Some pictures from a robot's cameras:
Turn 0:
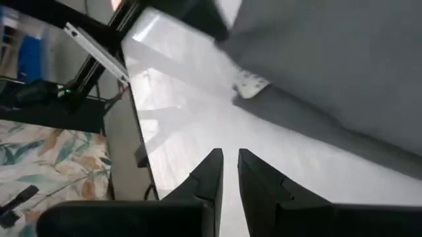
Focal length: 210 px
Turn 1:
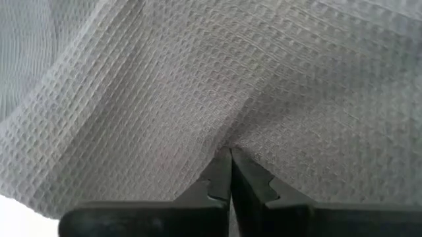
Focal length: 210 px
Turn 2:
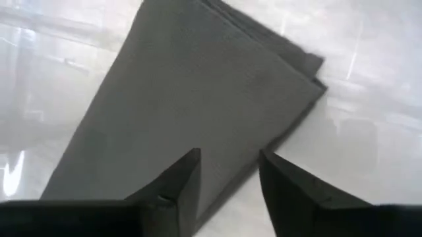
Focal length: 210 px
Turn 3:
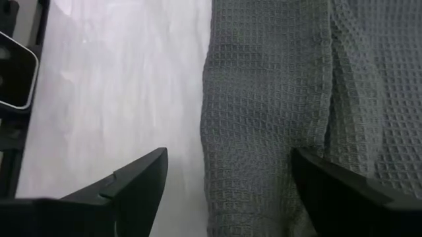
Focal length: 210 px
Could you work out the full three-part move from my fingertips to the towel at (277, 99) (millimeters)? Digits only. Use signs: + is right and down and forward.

(24, -27, 12)

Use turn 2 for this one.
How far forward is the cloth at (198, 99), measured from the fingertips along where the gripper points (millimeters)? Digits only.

95

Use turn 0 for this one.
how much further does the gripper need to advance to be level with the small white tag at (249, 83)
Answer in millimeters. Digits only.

154

